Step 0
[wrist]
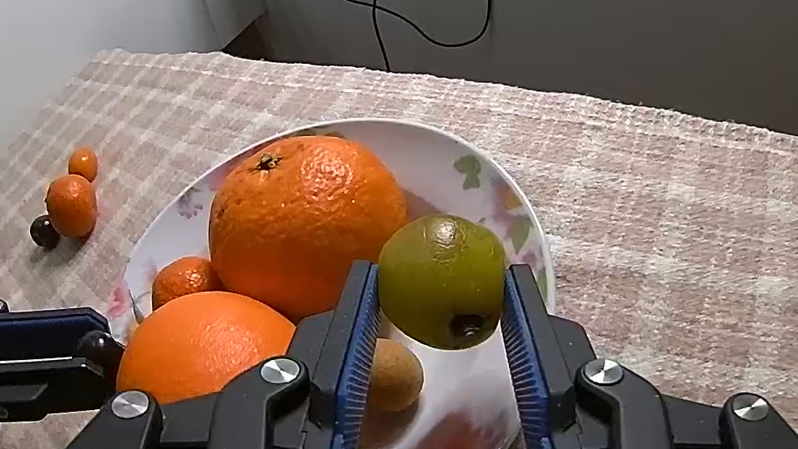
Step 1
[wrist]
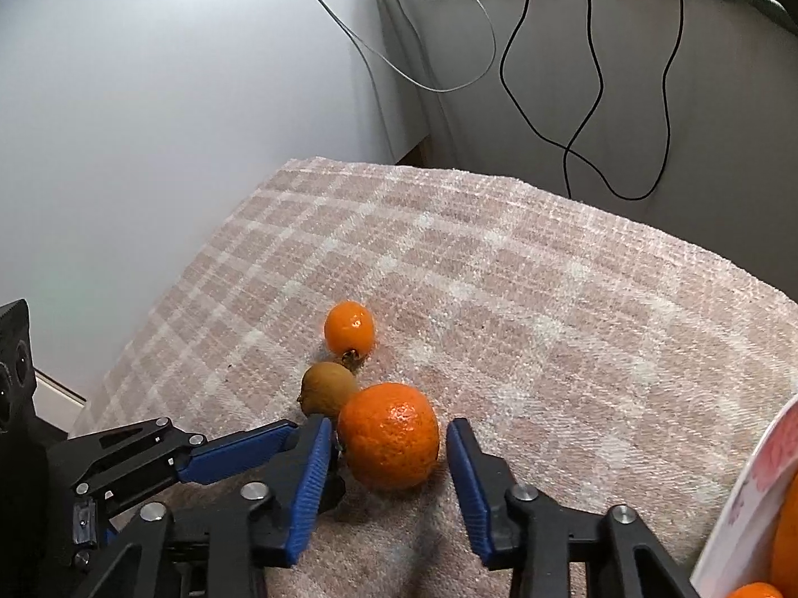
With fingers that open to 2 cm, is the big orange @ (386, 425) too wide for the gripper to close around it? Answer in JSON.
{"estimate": true}
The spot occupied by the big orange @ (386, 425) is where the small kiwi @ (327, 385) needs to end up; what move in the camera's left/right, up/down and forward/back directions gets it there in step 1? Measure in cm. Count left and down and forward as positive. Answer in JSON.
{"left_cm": -2, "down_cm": 1, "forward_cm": -4}
